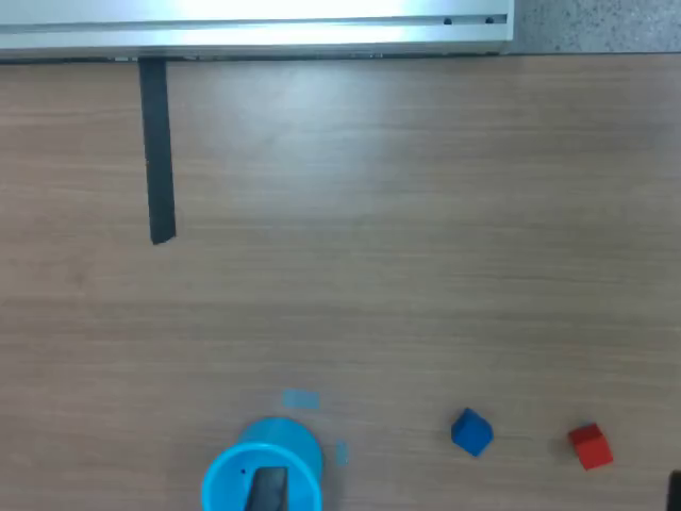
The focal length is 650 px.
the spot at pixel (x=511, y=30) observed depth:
483 mm
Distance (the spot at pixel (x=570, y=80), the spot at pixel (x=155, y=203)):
364 mm
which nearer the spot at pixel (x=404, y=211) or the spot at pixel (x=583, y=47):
The spot at pixel (x=404, y=211)
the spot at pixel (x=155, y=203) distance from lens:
578 mm
